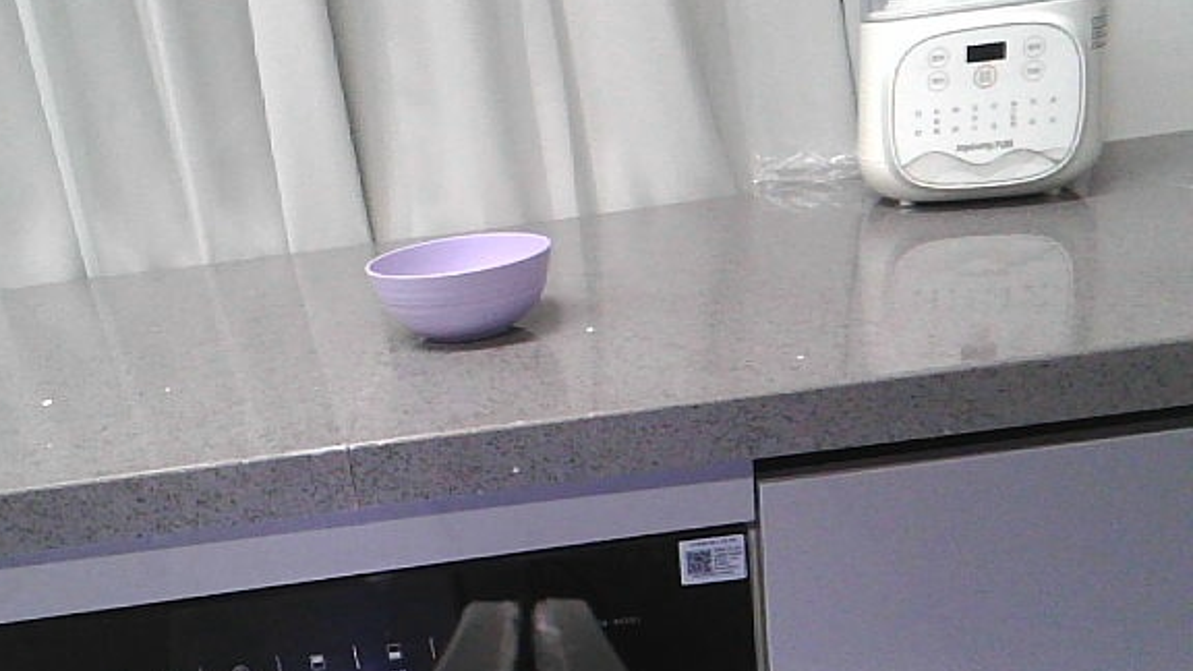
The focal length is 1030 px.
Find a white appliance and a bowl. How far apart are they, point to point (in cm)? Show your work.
White appliance: at (978, 79), depth: about 87.3 cm
Bowl: at (458, 288), depth: about 68.4 cm
Gap in the image plane: about 46.7 cm
Depth gap = 87.3 - 68.4 = 18.9 cm
Straight-line distance = sqrt(gap in the image plane^2 + depth gap^2) = sqrt(46.7^2 + 18.9^2) = 50.4 cm
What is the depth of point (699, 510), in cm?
60.9
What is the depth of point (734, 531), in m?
0.617
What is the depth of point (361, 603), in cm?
62.4
